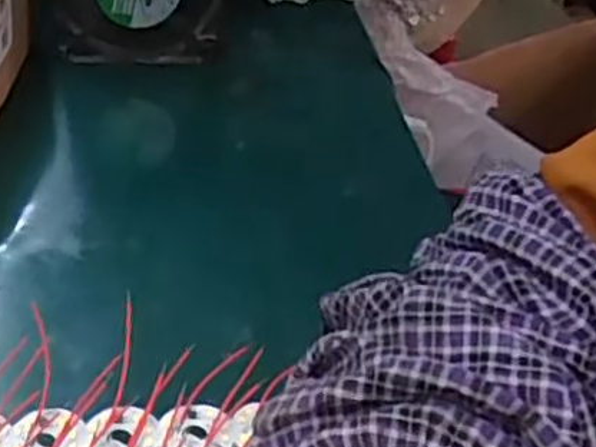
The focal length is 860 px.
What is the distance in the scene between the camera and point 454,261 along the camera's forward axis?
346 millimetres

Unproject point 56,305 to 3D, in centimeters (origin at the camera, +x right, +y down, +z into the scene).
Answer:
(-12.0, 4.1, 41.9)

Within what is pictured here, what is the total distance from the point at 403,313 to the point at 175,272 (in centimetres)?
17.8

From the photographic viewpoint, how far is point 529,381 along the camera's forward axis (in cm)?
28.8

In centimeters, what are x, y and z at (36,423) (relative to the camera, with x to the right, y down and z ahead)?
(-10.7, 8.3, 34.2)

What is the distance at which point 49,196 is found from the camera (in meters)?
0.49

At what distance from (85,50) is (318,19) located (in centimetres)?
20.8

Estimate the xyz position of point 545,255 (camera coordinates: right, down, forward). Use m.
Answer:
(0.088, 0.012, 0.337)

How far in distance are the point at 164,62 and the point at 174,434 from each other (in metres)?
0.35

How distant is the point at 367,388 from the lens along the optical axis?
28.7 centimetres

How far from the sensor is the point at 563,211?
0.35 meters

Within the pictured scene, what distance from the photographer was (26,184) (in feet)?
1.83

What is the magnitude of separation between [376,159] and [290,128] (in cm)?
6.8

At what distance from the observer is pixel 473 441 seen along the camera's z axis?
0.904ft

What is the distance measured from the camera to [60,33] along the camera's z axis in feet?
1.96

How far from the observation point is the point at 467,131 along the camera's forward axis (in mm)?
1044
